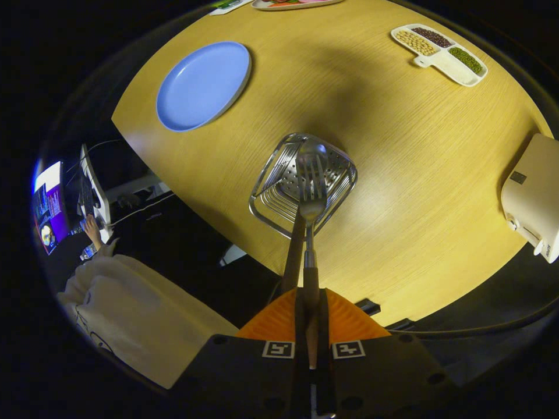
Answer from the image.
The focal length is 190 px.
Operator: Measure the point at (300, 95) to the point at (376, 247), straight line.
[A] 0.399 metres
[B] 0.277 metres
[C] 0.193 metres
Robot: B
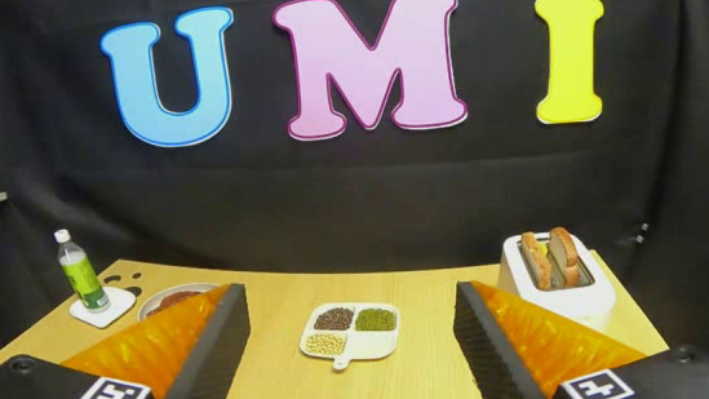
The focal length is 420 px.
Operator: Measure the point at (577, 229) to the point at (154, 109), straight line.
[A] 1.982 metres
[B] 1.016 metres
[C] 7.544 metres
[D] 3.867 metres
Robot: B
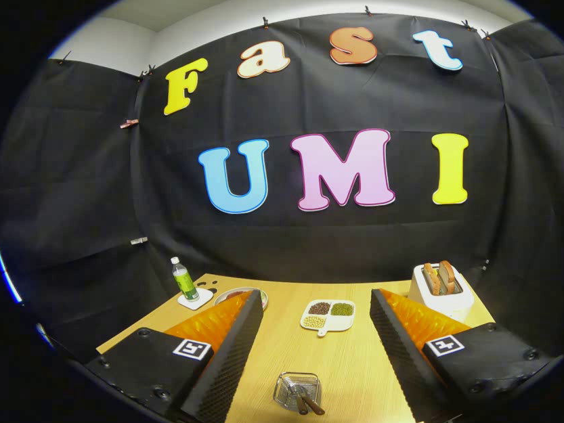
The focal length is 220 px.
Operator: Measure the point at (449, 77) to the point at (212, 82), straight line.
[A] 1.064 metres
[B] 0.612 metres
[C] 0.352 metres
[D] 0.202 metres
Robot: A
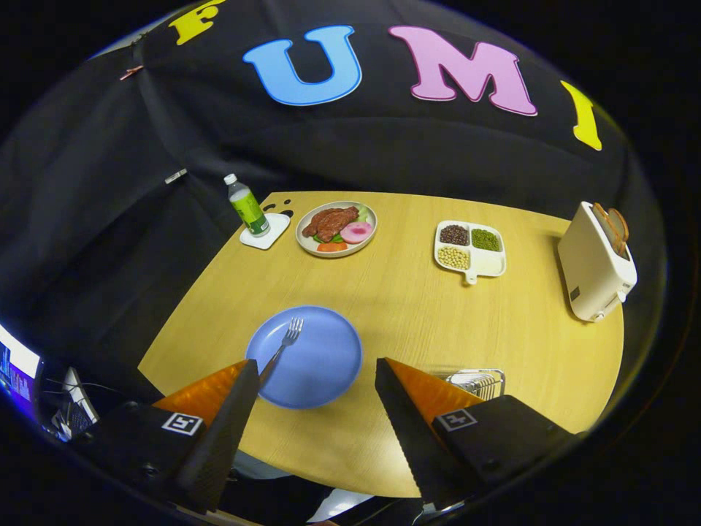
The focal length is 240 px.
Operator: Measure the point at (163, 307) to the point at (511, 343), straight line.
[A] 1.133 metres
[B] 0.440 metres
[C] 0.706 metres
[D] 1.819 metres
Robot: A
